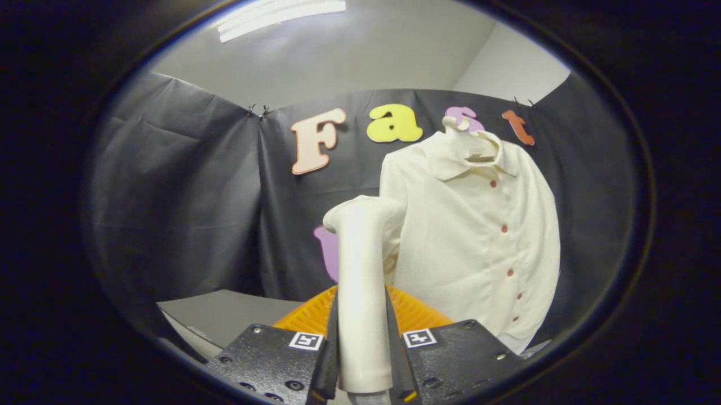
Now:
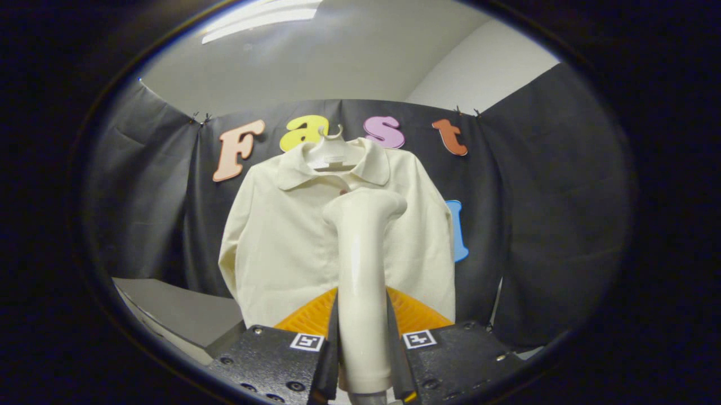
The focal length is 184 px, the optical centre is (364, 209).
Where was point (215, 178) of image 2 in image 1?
[295, 170]
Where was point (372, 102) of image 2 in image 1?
[439, 92]
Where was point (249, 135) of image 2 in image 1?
[329, 124]
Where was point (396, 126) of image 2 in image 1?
[474, 116]
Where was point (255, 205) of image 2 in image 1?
[414, 196]
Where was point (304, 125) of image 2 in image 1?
[388, 114]
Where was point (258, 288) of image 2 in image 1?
[427, 286]
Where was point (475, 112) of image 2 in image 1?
[530, 103]
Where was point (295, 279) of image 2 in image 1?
[466, 270]
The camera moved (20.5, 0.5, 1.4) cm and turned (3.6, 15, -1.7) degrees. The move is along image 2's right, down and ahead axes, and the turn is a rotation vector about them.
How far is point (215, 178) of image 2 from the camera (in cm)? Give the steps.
In image 1: (295, 170)
Lens distortion: too large to triangulate
Depth ≈ 60.7 cm
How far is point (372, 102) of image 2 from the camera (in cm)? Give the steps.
In image 1: (439, 92)
Lens distortion: too large to triangulate
Depth ≈ 87.3 cm
